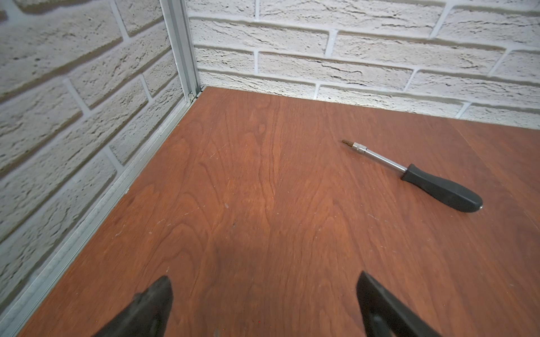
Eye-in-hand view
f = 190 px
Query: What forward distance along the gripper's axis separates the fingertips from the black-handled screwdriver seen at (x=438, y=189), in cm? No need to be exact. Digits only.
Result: 15
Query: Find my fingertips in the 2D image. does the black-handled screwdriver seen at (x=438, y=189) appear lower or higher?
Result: higher
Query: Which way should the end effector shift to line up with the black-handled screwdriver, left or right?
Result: right
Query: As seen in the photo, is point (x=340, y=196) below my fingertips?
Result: no
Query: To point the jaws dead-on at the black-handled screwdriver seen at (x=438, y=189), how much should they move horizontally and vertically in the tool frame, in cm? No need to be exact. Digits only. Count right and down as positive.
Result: 23, 4
